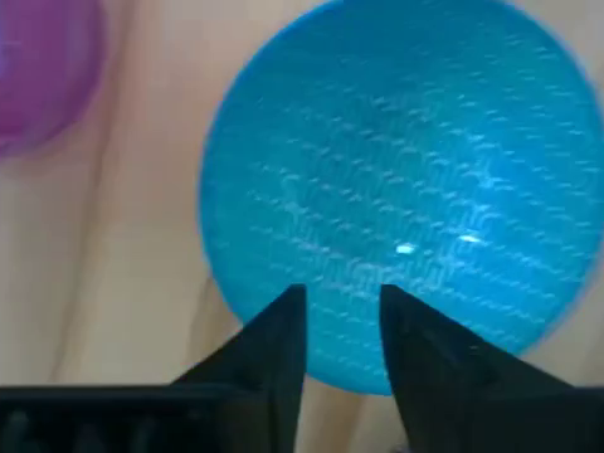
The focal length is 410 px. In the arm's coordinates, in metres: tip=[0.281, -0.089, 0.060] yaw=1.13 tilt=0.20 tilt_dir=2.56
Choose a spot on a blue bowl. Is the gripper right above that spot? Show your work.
Blue bowl: pixel (408, 159)
Going straight down, the gripper lands at: (327, 252)
Error right in the image ≈ 0.036 m
Error up in the image ≈ 0.039 m
Image right, in the arm's axes = (cos(yaw), sin(yaw)) = (cos(1.13), sin(1.13)) = (0.427, 0.904)
Image up, in the arm's axes = (-sin(yaw), cos(yaw)) = (-0.904, 0.427)
Move = error right * image right + error up * image up = 0.036 * (0.427, 0.904) + 0.039 * (-0.904, 0.427) = (-0.020, 0.049) m
Target = tip + move = (0.281, -0.089) + (-0.020, 0.049) = (0.261, -0.040) m
Distance to move = sqrt((-0.020)^2 + 0.049^2) = 0.053 m
Lined up (within 0.02 m)? 0.053 >= 0.02, so no
